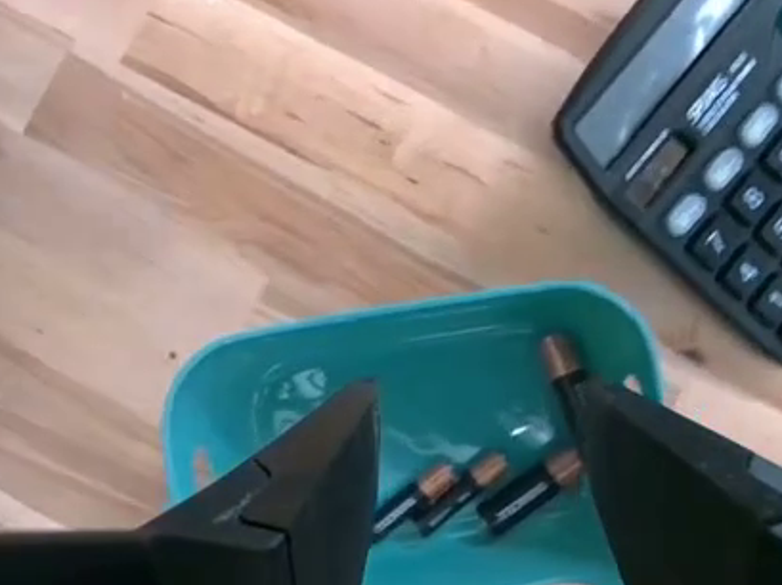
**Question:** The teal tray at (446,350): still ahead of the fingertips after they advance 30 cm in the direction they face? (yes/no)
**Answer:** No

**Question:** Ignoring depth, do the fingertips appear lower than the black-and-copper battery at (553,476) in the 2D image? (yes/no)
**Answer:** No

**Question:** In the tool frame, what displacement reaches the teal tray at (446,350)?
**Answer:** Left: 0.6 cm / down: 5.3 cm / forward: 13.4 cm

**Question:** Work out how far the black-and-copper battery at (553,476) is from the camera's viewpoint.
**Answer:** Approx. 24.7 cm

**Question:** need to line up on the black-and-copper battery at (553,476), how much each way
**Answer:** Right: 3.7 cm / down: 9.7 cm

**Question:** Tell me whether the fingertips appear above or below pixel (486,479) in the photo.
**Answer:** Above

